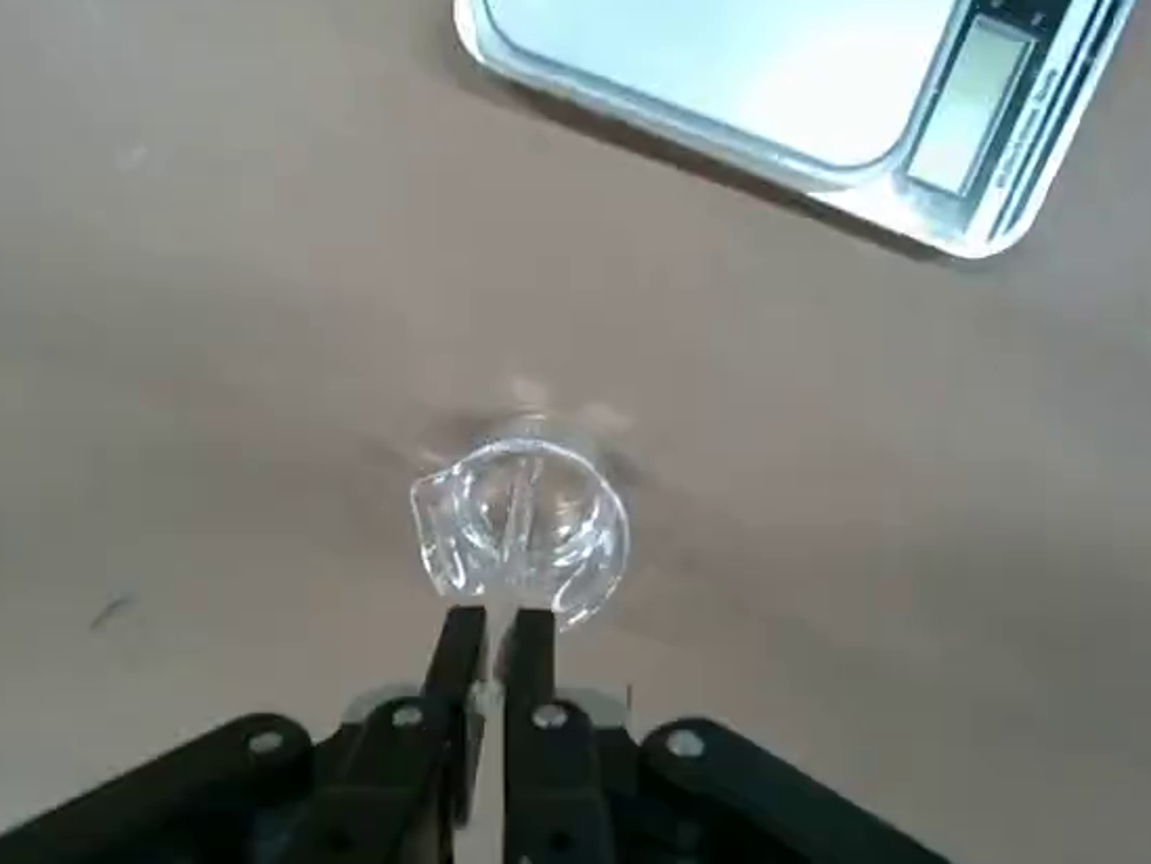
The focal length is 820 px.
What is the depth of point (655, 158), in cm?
28.8
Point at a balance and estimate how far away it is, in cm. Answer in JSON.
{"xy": [889, 42], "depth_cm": 24.9}
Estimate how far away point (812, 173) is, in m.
0.26
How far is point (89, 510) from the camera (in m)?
0.31
